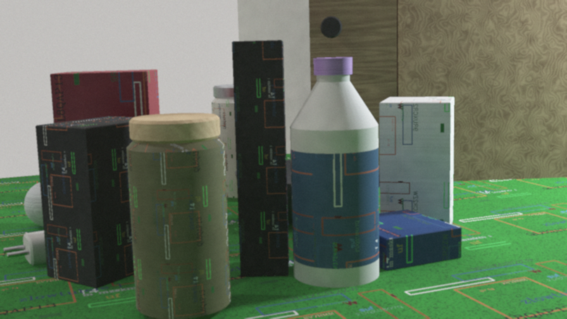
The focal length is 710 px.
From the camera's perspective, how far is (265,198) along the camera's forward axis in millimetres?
571

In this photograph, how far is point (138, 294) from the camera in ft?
1.610

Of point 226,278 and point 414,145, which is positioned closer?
point 226,278

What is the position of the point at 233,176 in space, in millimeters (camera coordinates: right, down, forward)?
(-61, 21, 864)

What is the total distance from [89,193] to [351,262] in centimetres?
20.9

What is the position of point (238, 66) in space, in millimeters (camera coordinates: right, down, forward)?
(-35, -72, 555)

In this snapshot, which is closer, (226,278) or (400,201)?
(226,278)

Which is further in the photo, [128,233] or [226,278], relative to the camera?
[128,233]

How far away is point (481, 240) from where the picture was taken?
0.672 metres

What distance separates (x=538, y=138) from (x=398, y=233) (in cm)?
44.8

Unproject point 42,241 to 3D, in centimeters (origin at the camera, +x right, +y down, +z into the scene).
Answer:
(-21.2, 7.2, 62.6)

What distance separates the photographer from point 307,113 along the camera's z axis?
21.52 inches

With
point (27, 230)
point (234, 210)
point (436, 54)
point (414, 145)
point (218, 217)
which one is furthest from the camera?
point (436, 54)

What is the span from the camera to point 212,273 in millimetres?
483

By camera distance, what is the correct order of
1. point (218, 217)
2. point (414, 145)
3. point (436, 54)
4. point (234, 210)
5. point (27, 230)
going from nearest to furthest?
point (218, 217)
point (414, 145)
point (27, 230)
point (234, 210)
point (436, 54)

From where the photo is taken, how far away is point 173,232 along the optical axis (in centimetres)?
46.9

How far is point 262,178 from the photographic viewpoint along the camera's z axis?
0.568 meters

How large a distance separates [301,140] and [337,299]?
0.400 ft

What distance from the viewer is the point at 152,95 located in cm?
71.5

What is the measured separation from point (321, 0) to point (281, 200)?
43.2cm

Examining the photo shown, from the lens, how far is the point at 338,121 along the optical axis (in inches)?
21.05

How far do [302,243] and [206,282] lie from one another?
10.4cm

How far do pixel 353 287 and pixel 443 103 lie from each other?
0.704 ft
